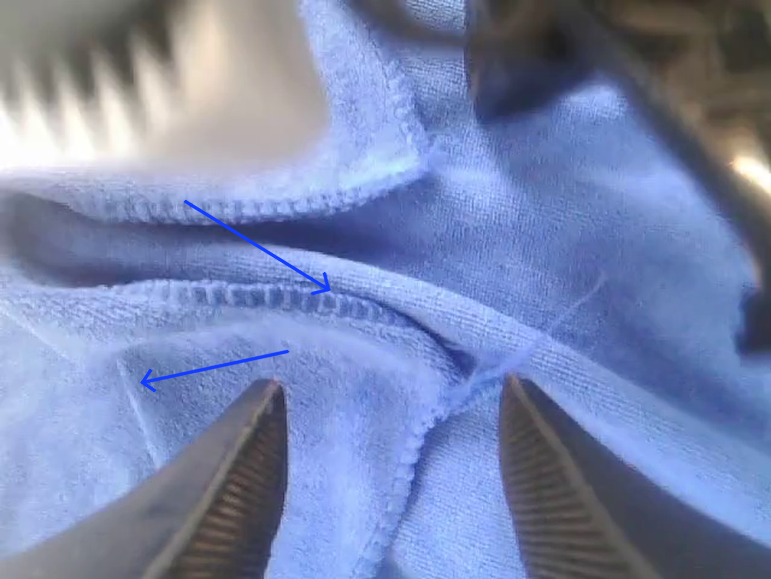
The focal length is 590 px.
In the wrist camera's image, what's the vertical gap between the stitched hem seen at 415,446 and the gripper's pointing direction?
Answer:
down: 3.8 centimeters
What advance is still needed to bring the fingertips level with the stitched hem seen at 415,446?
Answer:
~4.1 centimeters
